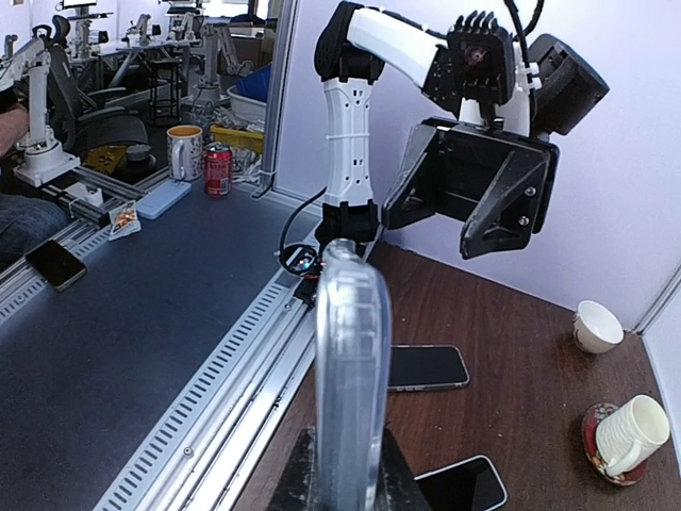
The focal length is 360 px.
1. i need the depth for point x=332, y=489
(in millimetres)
Approx. 59 millimetres.
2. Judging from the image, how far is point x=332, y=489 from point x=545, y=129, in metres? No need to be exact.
Approx. 0.29 metres.
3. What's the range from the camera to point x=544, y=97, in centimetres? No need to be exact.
Approx. 23 centimetres.
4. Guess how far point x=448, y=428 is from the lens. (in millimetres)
Approx. 434 millimetres.
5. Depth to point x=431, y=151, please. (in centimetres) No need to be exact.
Approx. 22 centimetres.
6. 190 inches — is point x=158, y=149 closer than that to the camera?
Yes.
